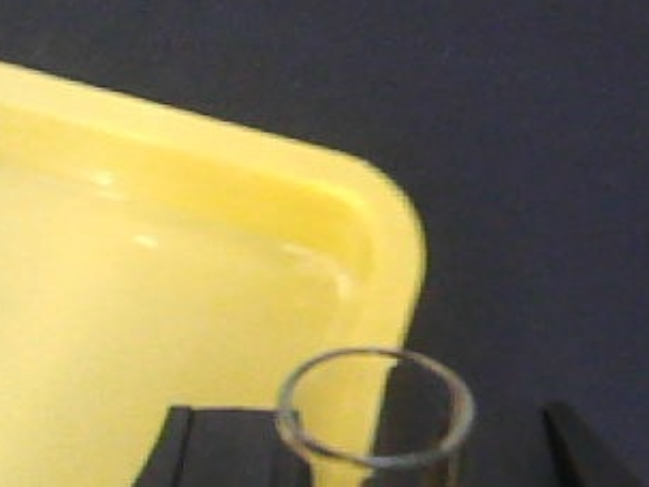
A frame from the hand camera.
<question>Tell me the distance from the camera to the spot at (464, 223).</question>
<answer>349 mm.</answer>
<question>How far is the spot at (449, 473) from me, looking through this camera?</question>
<answer>94 mm.</answer>
<question>What's the z-distance of the spot at (84, 186) from the camera?</question>
<answer>358 mm.</answer>
<question>Are the camera and the spot at (483, 22) less than 240 mm apart? Reply YES or NO.</question>
<answer>NO.</answer>
